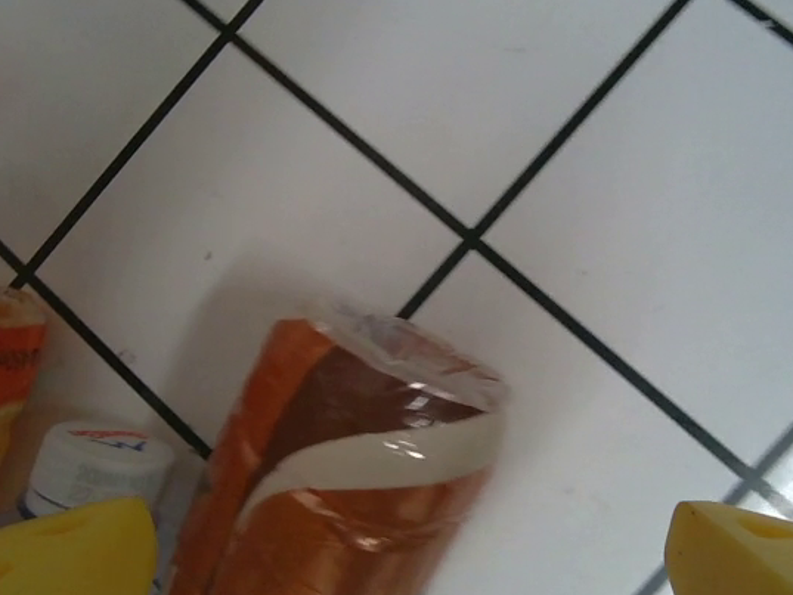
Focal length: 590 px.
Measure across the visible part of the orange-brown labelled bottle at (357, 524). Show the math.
True span ~ 5.3 cm
Opposite edges: (213, 455), (438, 563)
Apparent span = sqrt((438 - 213)**2 + (563 - 455)**2) = 250 px
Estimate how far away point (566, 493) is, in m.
0.161
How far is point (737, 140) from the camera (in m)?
0.160
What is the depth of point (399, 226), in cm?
17.1
